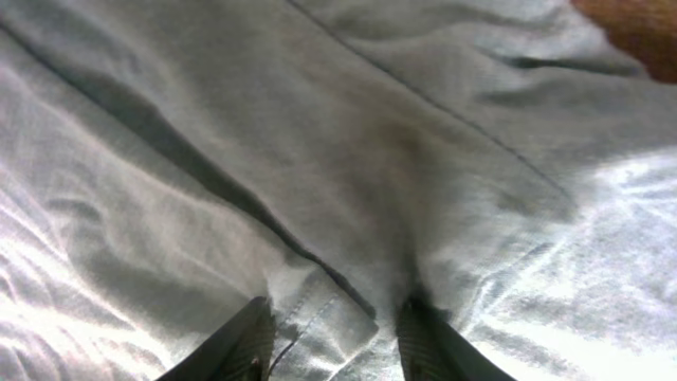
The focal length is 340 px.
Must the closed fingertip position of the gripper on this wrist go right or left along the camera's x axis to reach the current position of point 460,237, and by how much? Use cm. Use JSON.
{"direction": "right", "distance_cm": 2.9}

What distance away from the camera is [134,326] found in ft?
0.374

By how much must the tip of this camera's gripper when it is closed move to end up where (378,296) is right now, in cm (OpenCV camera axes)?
(1.2, -0.5, 0.1)

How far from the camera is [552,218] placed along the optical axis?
72 mm

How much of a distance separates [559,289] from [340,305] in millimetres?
56

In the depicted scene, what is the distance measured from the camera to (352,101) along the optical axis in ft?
0.261

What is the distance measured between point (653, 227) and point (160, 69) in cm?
12.2

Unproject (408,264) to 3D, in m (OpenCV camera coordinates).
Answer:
(0.019, 0.019, 0.088)

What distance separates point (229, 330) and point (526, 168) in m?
0.069

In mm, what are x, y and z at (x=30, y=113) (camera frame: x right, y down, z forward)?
(-89, -22, 99)

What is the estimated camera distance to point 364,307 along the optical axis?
3.83 inches

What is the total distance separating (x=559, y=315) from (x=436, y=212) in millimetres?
45

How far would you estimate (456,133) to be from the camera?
0.235 ft

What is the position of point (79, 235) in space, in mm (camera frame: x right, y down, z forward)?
(-82, 15, 109)

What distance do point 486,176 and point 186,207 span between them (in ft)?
0.256

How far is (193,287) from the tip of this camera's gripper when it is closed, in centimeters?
4.7

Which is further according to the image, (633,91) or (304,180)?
(304,180)

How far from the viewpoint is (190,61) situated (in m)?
0.085

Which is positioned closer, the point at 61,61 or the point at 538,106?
the point at 538,106

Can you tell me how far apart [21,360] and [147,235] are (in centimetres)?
10.1

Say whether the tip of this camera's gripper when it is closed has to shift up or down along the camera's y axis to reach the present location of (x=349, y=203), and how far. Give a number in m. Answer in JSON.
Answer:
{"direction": "up", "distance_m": 0.031}

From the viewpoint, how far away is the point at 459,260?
8.3 cm

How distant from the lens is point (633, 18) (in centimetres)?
6.5

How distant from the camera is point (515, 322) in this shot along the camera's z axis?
0.298 ft
